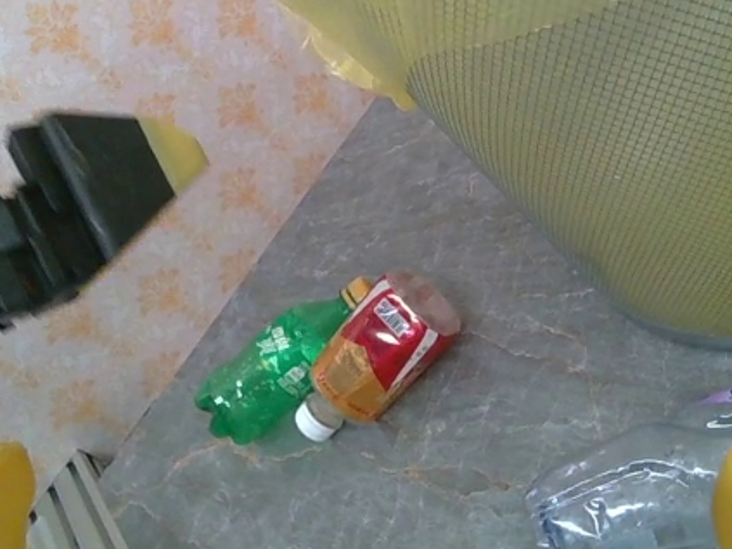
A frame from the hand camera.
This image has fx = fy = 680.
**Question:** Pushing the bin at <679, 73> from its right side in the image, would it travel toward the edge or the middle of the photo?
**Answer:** the middle

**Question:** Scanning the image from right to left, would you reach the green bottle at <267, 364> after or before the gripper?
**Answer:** after

